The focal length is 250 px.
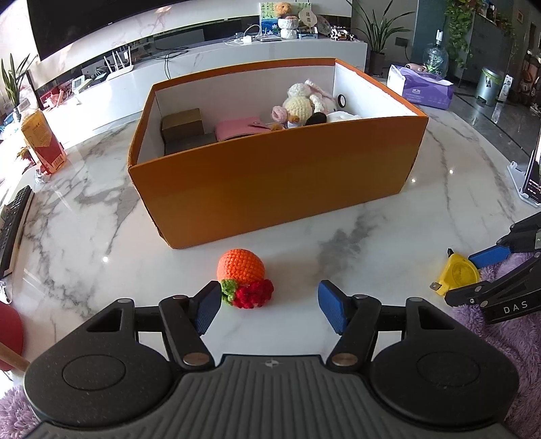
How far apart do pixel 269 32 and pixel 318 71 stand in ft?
5.155

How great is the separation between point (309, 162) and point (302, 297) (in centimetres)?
12.1

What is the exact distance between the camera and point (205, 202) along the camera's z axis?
0.711ft

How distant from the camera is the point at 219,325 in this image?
208mm

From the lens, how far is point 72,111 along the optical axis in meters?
1.155

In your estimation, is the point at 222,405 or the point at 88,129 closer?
the point at 222,405

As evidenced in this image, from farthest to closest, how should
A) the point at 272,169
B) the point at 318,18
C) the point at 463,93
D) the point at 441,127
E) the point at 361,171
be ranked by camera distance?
the point at 463,93 → the point at 318,18 → the point at 441,127 → the point at 361,171 → the point at 272,169

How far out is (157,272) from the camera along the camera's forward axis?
0.240 metres

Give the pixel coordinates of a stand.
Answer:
[517,178]

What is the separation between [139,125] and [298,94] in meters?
0.219

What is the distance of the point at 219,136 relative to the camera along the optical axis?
320 millimetres

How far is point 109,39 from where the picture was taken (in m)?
1.065

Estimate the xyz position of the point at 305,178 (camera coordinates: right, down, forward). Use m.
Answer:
(0.031, -0.045, 0.230)

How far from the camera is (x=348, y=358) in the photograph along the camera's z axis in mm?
60

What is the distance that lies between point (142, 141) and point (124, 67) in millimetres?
1647

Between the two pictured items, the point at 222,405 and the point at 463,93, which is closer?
the point at 222,405

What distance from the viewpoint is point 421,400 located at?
3.9 centimetres

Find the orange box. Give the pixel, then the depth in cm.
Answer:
[271, 176], 21.5 cm

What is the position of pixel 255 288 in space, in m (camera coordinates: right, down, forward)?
(-0.013, 0.049, 0.198)
